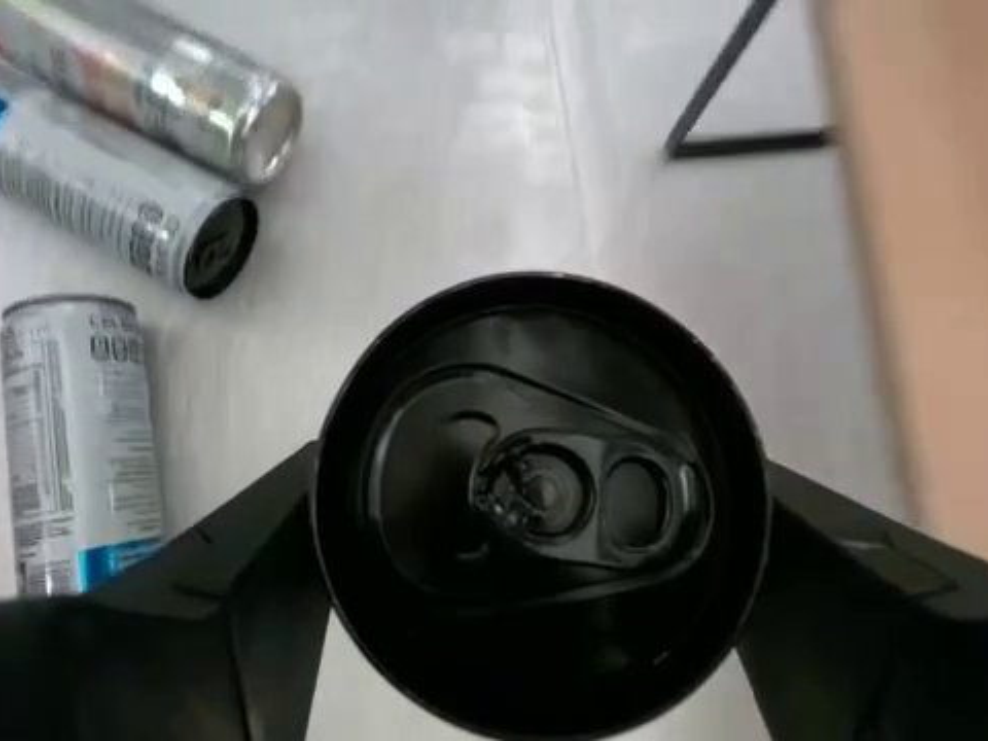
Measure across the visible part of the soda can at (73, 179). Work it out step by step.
Actual size ≈ 5.0 cm
Endpoints: (53, 218), (105, 120)
Size in the image = √((105 - 53)² + (218 - 120)²) = 111 px
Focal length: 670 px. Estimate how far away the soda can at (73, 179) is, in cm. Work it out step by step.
Distance from the camera = focal length × actual size / size in the image = 670 × 5.0 / 111 = 30.2 cm
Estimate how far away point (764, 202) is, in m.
0.348
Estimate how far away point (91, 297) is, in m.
0.286
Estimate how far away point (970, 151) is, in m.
0.194
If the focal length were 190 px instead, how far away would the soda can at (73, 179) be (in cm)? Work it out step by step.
Distance from the camera = focal length × actual size / size in the image = 190 × 5.0 / 111 = 8.6 cm
